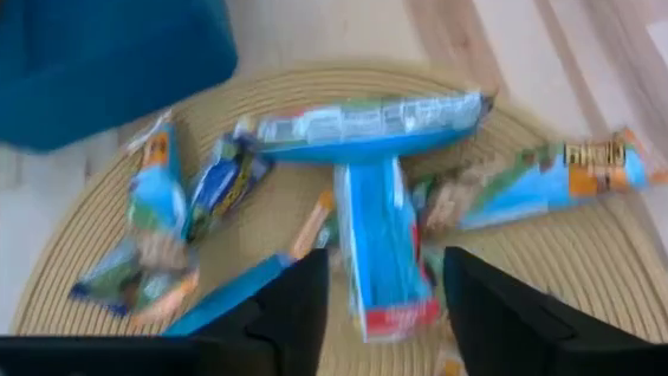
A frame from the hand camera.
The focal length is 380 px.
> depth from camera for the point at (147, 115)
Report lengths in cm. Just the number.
27.4
